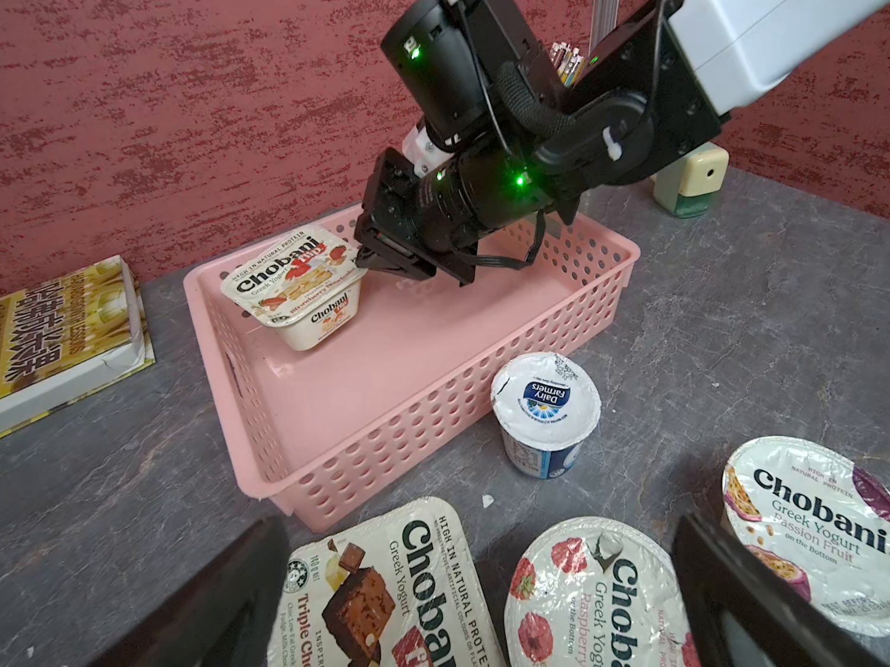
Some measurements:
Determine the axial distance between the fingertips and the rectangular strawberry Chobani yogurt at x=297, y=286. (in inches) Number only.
10.9
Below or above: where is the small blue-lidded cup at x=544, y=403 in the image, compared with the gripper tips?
above
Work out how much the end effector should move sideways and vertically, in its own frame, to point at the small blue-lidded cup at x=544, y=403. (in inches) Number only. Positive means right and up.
1.7, -3.7
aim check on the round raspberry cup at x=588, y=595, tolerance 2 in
no
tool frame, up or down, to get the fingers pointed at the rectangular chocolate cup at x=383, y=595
down
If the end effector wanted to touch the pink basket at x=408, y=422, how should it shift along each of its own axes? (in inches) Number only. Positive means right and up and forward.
-2.0, -4.3, 6.2
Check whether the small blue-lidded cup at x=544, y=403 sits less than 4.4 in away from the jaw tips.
no
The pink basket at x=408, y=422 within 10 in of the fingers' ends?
yes
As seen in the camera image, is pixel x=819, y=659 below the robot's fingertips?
yes
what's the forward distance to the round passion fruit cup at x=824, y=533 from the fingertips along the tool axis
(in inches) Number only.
3.1
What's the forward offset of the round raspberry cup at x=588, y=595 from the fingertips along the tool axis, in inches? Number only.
2.3
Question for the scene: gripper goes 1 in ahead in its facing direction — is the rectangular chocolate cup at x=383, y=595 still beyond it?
yes
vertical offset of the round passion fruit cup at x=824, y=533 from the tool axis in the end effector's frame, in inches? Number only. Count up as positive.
-4.5
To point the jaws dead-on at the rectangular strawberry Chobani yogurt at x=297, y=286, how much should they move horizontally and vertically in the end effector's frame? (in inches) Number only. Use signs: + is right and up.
-6.7, -2.6
